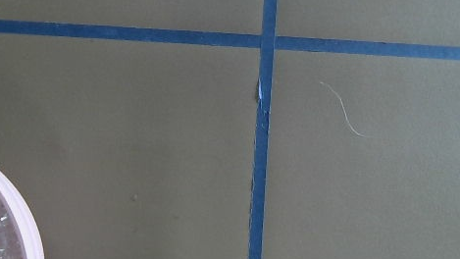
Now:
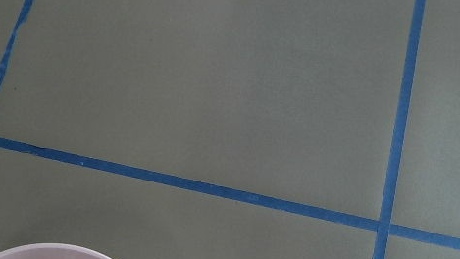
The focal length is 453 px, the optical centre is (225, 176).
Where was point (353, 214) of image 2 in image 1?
[231, 32]
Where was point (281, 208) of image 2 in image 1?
[146, 38]
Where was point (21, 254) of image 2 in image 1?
out of view
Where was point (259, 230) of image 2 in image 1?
[123, 69]
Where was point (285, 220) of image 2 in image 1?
[153, 52]
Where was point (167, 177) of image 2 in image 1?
[0, 22]
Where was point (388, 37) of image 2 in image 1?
out of view
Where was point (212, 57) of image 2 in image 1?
out of view
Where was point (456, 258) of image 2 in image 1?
[352, 64]
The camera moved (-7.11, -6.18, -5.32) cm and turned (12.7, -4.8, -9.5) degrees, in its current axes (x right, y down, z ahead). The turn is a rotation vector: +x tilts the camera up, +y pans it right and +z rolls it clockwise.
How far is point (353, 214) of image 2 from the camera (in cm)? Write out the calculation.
Same point in image 1: (231, 32)
Lens distortion: small
Without the rotation = (231, 32) rotated by (-12.7, 4.8, 9.5) degrees = (283, 142)
Parallax in y = 142 - 214 = -72 px
Pixels from centre = 142 - 176 = -34 px
Depth = (focal length * move down - pixels from centre * move ahead) / parallax = (453 * (-6.18) - (-34) * (-5.32)) / (-72) = (-2799.54 - 180.88) / (-72) = -2980.42 / (-72) = 41.4 cm
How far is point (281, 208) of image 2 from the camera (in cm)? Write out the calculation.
Same point in image 1: (146, 38)
Lens distortion: small
Without the rotation = (146, 38) rotated by (-12.7, 4.8, 9.5) degrees = (202, 135)
Parallax in x = 202 - 281 = -79 px
Pixels from centre = 202 - 225 = -23 px
Depth = (focal length * move right - pixels from centre * move ahead) / parallax = (453 * (-7.11) - (-23) * (-5.32)) / (-79) = (-3220.83 - 122.36) / (-79) = -3343.19 / (-79) = 42.3 cm
